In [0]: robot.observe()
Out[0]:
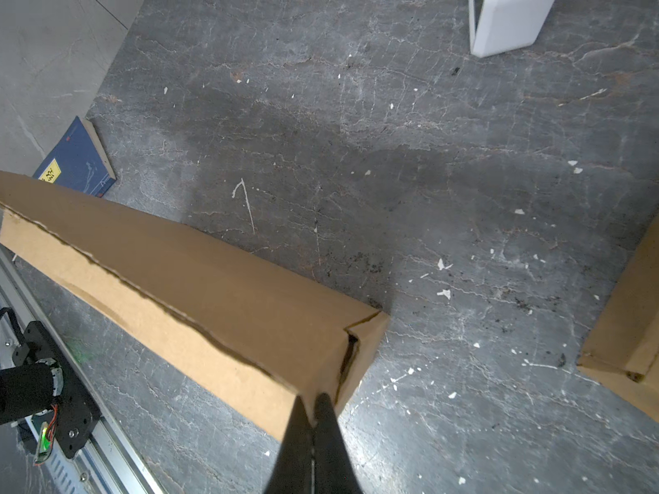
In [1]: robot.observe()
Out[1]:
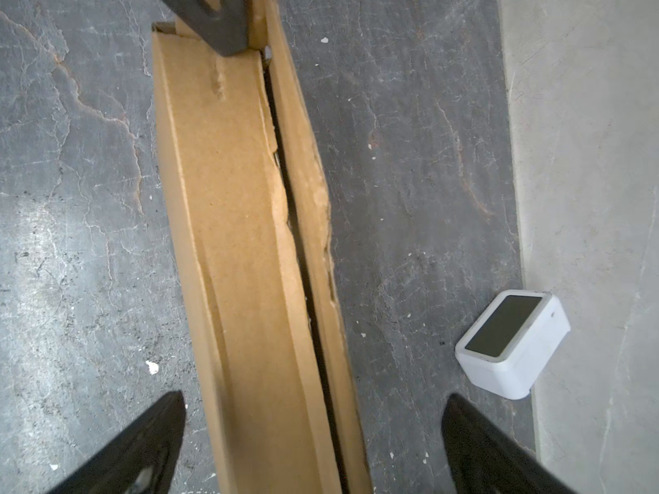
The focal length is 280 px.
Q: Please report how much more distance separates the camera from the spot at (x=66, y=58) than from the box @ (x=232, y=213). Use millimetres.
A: 112
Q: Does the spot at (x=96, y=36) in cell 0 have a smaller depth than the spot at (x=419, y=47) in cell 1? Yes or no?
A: no
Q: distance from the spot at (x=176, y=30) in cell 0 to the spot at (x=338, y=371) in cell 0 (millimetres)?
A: 521
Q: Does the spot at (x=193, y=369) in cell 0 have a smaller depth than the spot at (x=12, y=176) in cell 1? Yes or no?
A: yes
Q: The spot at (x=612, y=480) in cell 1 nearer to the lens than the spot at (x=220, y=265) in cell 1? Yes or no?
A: no
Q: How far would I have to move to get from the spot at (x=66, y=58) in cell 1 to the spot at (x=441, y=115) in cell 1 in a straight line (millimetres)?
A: 429
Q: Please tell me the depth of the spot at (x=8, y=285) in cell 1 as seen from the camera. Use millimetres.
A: 202
